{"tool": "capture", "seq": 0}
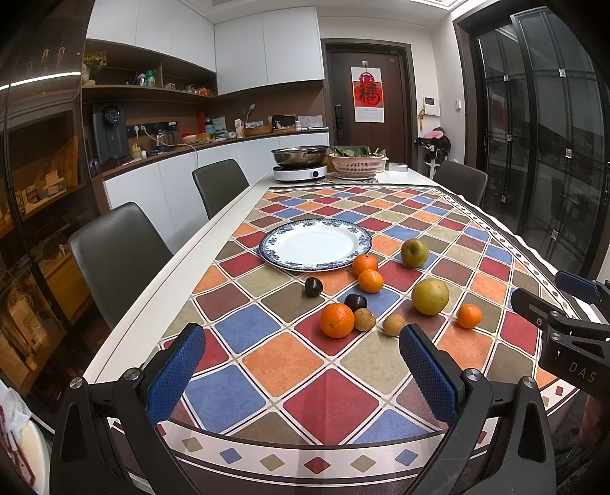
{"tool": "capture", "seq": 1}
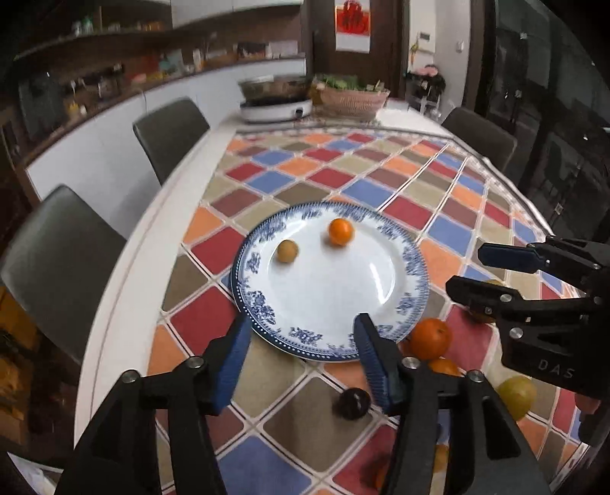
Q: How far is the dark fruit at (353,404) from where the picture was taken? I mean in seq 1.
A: 5.9 inches
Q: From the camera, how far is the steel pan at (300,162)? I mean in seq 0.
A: 37.1 inches
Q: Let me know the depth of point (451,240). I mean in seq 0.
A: 17.2 inches
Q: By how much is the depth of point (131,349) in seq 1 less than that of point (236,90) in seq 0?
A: 59.0 inches
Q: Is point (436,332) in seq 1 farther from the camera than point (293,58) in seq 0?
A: nope
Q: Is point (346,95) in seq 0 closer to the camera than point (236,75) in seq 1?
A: nope
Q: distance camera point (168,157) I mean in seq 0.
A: 41.7 inches
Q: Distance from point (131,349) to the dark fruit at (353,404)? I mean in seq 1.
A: 9.2 inches
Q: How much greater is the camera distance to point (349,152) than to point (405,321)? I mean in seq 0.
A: 30.4 inches
